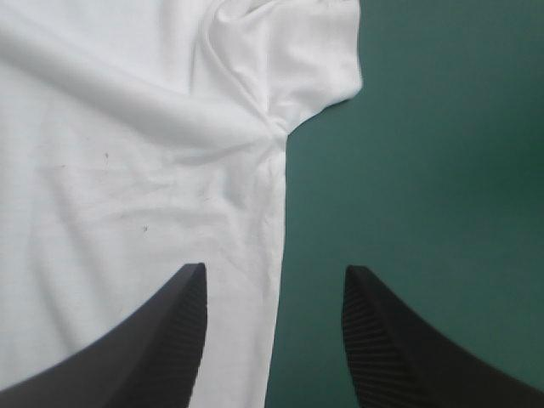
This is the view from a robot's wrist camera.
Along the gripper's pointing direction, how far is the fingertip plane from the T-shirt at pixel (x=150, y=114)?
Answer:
Roughly 17.1 cm.
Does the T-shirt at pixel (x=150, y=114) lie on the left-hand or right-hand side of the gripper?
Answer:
Easy: left.
